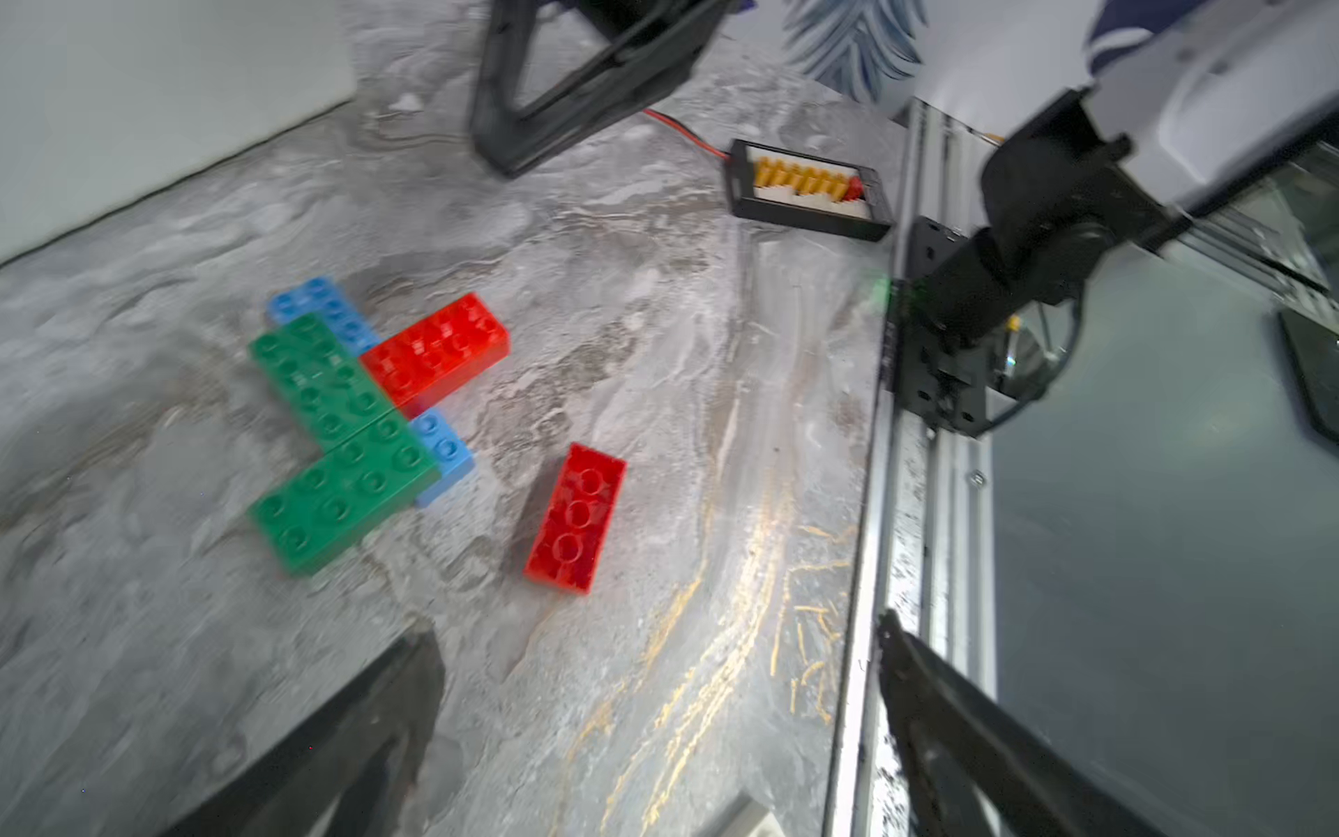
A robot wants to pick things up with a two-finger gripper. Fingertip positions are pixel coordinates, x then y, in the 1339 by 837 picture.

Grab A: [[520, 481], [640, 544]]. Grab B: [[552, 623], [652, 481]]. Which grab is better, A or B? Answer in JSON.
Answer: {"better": "A", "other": "slips"}

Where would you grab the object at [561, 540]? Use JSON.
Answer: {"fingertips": [[528, 506], [623, 541]]}

